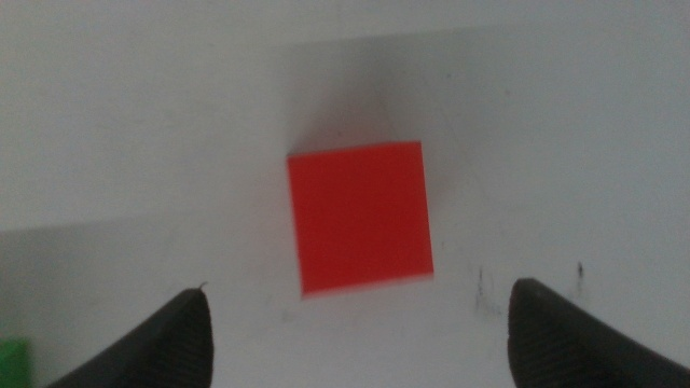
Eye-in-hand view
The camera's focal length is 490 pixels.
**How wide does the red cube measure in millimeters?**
About 50 mm.

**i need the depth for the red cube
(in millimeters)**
Roughly 179 mm from the viewpoint.

